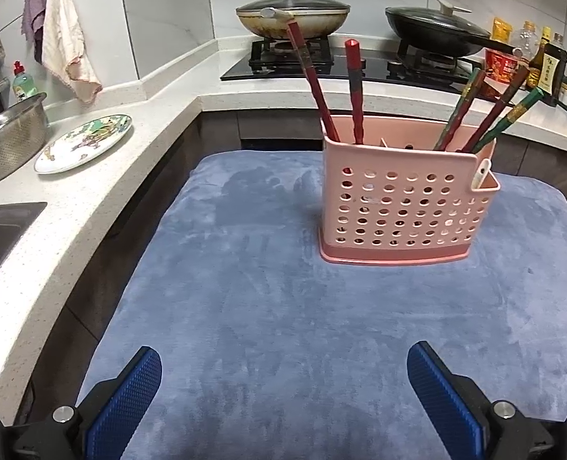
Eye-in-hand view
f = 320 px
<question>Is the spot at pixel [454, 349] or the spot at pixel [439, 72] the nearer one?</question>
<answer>the spot at pixel [454, 349]</answer>
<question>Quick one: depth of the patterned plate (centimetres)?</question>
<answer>48.9 cm</answer>
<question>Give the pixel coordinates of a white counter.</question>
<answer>[24, 256]</answer>
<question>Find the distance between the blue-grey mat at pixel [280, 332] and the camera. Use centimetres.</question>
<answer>28.3 cm</answer>
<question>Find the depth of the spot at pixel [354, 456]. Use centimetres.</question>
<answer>19.5 cm</answer>
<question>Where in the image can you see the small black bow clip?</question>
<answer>not in view</answer>
